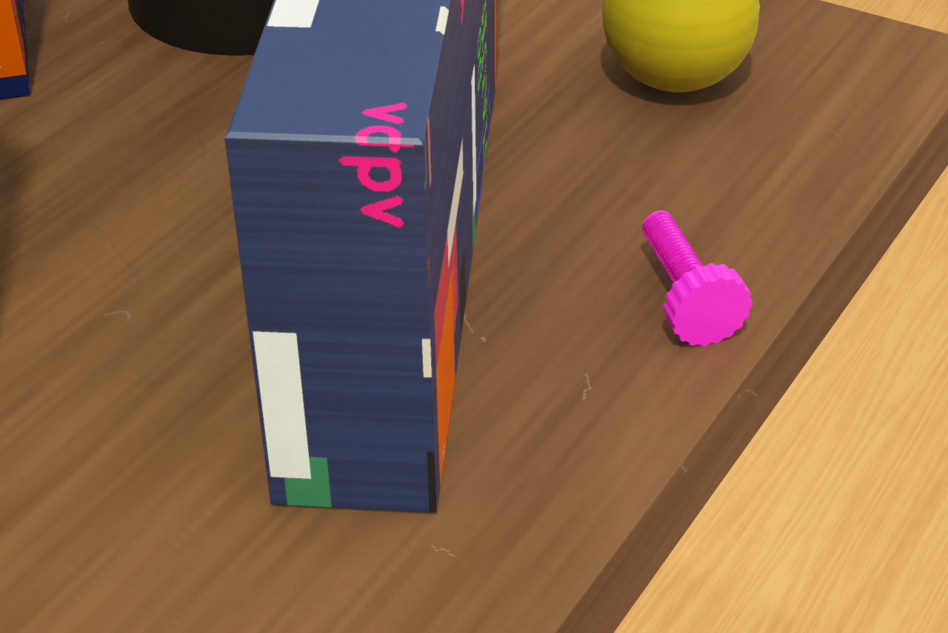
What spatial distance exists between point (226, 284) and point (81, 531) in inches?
3.28

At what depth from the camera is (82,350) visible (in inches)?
15.27

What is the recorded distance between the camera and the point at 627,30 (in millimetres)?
450

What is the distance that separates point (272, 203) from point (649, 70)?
0.18 meters

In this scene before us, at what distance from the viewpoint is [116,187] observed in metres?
0.44

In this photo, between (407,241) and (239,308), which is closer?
(407,241)

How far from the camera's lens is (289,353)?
321 millimetres

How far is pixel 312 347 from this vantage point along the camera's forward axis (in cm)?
32.0

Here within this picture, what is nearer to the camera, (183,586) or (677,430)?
(183,586)

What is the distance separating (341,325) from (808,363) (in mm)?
1171

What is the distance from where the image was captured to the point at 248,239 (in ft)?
1.00

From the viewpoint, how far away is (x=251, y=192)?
29.8cm

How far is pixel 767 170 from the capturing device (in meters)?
0.44

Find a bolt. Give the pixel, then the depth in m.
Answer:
(696, 287), 0.374 m

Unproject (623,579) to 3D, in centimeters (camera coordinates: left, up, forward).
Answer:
(-3.1, -5.4, 35.0)

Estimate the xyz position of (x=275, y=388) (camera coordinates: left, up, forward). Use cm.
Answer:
(3.9, -1.4, 32.7)

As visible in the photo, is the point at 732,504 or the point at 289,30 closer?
the point at 289,30

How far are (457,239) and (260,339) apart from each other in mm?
64
